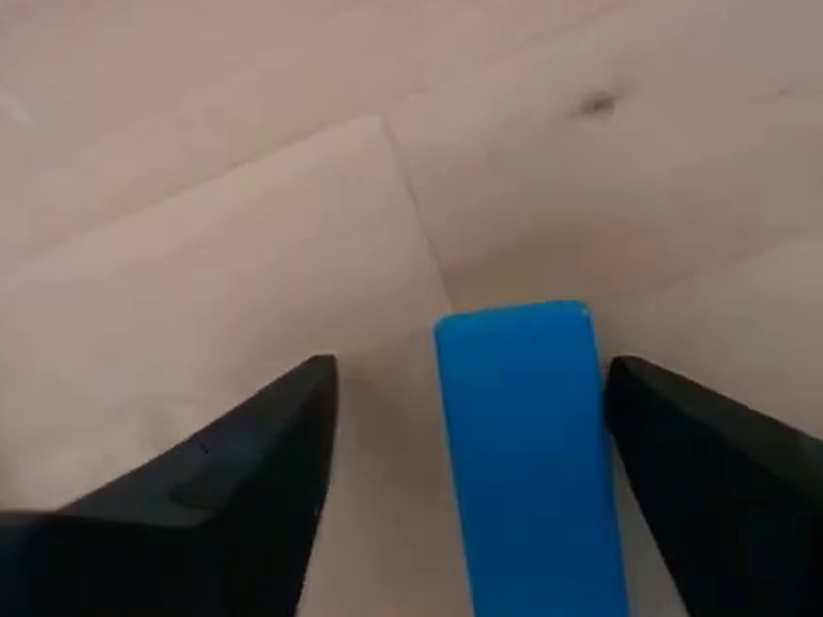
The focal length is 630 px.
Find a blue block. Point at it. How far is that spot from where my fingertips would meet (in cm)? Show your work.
Where the fingertips would meet: pixel (472, 392), depth ≈ 11.0 cm
Blue block: pixel (522, 450), depth ≈ 8.8 cm
Forward = object depth − fingertip depth = 8.8 − 11.0 = -2.2 cm
Right of the fingertips ≈ 0.5 cm
Down from the fingertips ≈ 0.5 cm
Straight-line distance = √(forward² + right² + down²) = √((-2.2)² + 0.5² + 0.5²) = 2.3 cm
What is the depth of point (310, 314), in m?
0.105
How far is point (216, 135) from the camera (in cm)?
10.4
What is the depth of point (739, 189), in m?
0.095
